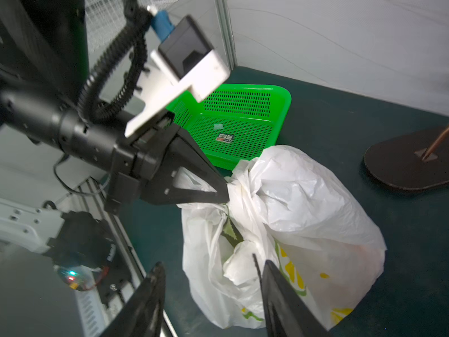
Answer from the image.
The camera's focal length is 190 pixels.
how far ahead of the gripper tips is the plastic bag seen at (299,210) along its axis
Roughly is fine. Use a full sentence.

Counting only the direction the gripper points, the plastic bag seen at (299,210) is ahead of the jaw tips by 0.08 m.

tool tip to the green leaf seen at (231,230), distance please
Roughly is fine. Use a full sentence.

Right now, the green leaf seen at (231,230) is 0.10 m from the gripper tips.

need to line the fingers up with the plastic bag seen at (299,210), which way, left or right? Use a full sentence.

With the gripper as reference, the plastic bag seen at (299,210) sits to the right.

